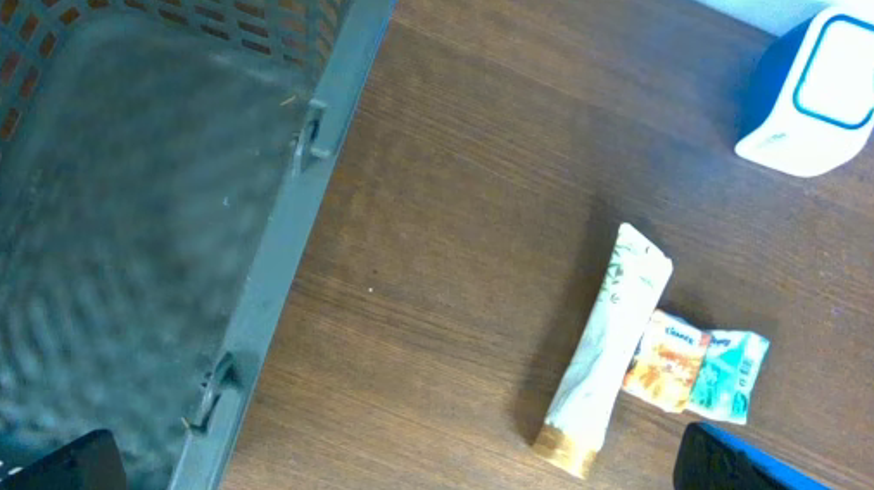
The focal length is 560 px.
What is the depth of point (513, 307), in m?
0.50
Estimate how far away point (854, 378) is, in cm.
52.6
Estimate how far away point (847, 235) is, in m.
0.55
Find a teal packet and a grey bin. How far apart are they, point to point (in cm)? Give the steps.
Teal packet: at (738, 347), depth: about 47.9 cm
Grey bin: at (104, 94), depth: about 48.7 cm
Difference across the image: about 59.2 cm
Depth difference = 48.7 - 47.9 = 0.8 cm
Distance = sqrt(difference across the image^2 + depth difference^2) = sqrt(59.2^2 + 0.8^2) = 59.2 cm
